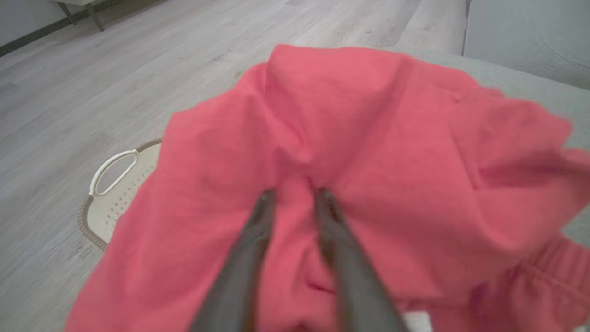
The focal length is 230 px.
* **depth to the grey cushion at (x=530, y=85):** 202 mm
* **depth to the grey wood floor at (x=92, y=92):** 863 mm
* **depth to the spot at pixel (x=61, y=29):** 1269 mm
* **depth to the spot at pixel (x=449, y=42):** 1033 mm
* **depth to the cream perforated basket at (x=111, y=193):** 435 mm
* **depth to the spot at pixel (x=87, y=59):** 1026 mm
